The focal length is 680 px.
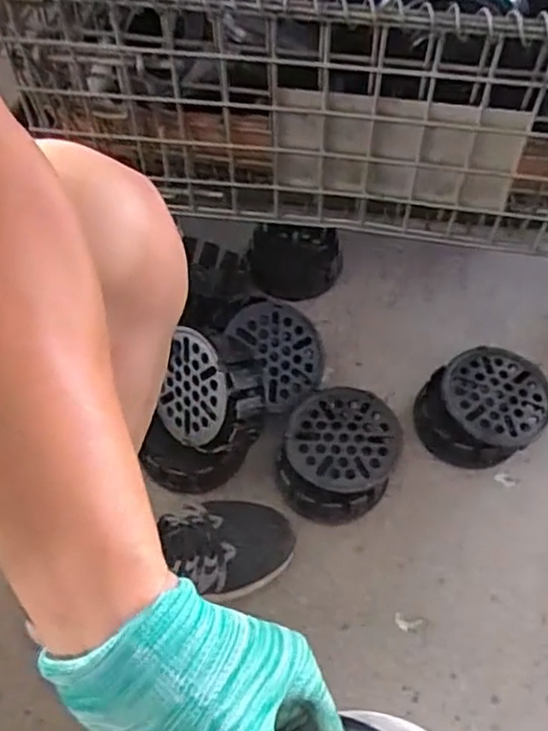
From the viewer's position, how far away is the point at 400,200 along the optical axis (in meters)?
0.74

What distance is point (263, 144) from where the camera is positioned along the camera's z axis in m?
0.72

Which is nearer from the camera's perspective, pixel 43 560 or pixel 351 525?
pixel 43 560

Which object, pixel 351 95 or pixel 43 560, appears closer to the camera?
pixel 43 560

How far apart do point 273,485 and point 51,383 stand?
54.4 centimetres

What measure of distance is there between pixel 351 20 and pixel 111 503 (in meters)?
0.49

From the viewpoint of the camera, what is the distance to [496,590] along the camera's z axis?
72.7cm

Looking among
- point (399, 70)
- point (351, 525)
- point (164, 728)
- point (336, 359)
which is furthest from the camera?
point (336, 359)

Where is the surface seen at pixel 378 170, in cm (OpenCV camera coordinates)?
(10.8, -20.0, 70.9)

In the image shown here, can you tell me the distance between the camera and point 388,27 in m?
0.59

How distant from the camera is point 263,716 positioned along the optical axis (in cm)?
27.5

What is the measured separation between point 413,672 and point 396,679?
0.02 meters

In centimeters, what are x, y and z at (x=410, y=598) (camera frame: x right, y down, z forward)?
(14.9, 25.4, 72.7)

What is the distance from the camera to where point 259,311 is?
2.736ft

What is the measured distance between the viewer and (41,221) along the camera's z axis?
0.30 metres

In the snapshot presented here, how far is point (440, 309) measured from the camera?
908 mm

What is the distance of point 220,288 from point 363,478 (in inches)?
11.87

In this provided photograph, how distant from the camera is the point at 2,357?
28.2cm

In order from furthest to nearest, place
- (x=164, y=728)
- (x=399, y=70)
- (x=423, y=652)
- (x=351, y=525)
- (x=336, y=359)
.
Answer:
(x=336, y=359) > (x=351, y=525) > (x=423, y=652) > (x=399, y=70) > (x=164, y=728)

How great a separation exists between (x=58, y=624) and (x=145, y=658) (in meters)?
0.04

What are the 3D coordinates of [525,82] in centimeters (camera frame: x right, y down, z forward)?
(22.5, -25.3, 61.6)

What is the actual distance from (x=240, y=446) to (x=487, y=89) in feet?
1.44
